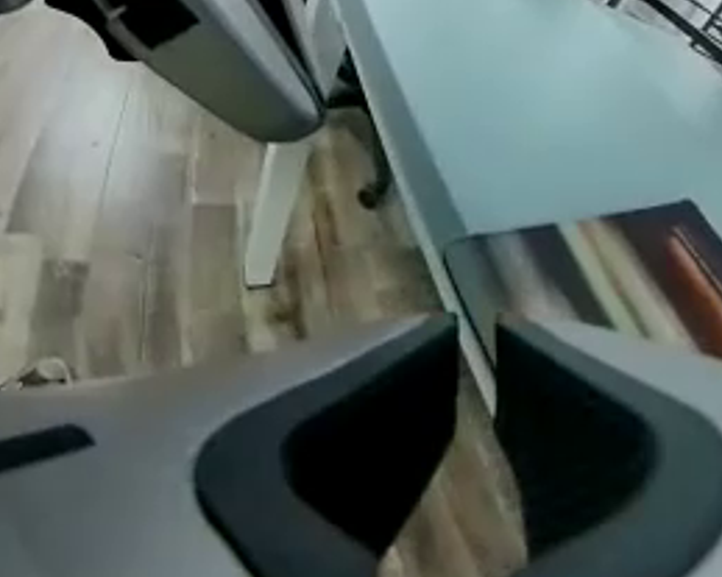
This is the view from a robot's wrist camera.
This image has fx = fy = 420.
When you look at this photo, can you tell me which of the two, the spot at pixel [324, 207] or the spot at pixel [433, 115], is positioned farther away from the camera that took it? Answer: the spot at pixel [324, 207]
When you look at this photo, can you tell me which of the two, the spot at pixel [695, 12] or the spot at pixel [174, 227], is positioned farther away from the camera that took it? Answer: the spot at pixel [695, 12]
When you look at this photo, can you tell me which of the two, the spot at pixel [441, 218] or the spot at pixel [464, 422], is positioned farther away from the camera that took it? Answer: the spot at pixel [464, 422]
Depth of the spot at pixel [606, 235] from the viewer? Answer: ~0.179 m
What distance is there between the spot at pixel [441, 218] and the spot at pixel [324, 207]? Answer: ~0.955 m
